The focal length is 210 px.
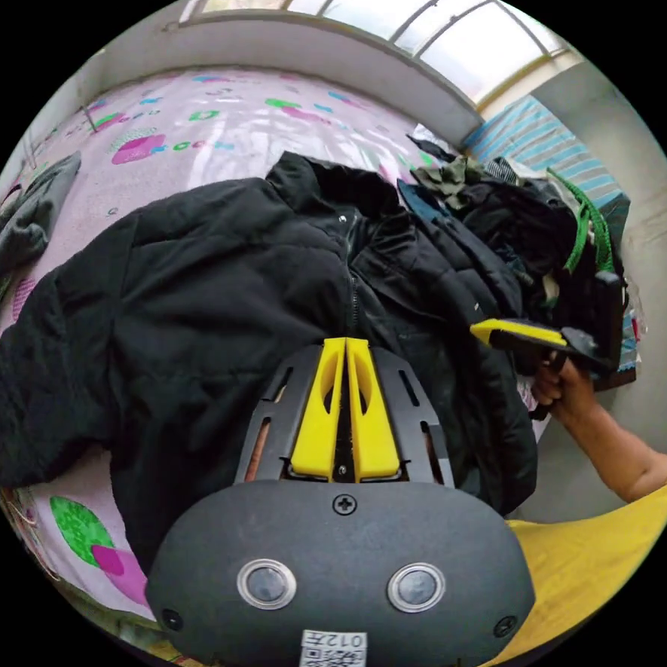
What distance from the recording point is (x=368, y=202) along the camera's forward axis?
0.390 meters

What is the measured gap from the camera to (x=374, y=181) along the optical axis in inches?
14.59

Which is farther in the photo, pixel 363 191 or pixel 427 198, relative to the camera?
pixel 427 198

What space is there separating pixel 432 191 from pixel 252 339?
834mm

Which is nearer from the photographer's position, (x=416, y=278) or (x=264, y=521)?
(x=264, y=521)

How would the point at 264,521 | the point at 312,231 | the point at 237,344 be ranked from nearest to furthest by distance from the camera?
1. the point at 264,521
2. the point at 237,344
3. the point at 312,231

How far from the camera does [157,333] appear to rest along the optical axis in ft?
0.590

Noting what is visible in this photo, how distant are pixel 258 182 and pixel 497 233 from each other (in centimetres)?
73.7

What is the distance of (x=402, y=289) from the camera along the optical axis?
35.5 cm

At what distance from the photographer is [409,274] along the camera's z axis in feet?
1.170

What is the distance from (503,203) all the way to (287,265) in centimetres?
80.2

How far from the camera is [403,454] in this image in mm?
61

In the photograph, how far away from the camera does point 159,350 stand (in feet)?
0.572

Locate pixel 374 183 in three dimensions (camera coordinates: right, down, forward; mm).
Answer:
(82, -311, 374)

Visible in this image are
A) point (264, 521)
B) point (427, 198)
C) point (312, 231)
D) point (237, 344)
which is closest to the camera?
point (264, 521)

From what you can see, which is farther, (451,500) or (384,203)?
(384,203)

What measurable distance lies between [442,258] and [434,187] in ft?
1.711

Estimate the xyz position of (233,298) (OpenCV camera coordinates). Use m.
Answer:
(-0.112, -0.040, 0.220)

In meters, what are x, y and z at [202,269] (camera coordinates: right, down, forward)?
(-0.155, -0.077, 0.218)

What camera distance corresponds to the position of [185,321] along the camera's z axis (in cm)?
19.6

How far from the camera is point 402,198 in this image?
53.3 centimetres

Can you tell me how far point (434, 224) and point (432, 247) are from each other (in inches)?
7.16

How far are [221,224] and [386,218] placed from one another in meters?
0.306
